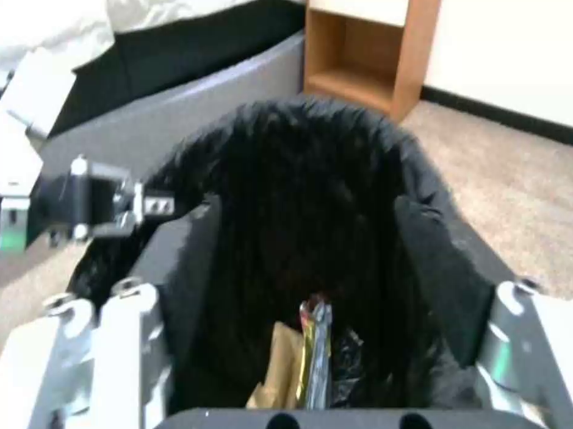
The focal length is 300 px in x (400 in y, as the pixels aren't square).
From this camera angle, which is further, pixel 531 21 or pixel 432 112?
pixel 432 112

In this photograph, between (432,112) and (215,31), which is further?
(432,112)

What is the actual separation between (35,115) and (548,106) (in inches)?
54.76

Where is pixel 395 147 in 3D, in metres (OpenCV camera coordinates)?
(0.078, -0.036, 0.213)

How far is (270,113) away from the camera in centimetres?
28.7

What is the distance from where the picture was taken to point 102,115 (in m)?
0.747

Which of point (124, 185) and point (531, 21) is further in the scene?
point (531, 21)

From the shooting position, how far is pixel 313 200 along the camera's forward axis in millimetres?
301

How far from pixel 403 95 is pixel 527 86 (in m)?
0.428

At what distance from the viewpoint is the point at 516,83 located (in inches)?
42.33

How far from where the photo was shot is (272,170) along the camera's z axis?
30.4 centimetres

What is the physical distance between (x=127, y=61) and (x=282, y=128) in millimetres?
650

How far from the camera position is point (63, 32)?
1.907 feet

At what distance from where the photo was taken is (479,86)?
1.149 meters

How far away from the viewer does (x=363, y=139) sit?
24.4cm

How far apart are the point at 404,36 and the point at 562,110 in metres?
0.590

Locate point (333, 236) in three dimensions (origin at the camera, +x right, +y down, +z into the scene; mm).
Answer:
(48, 17, 306)
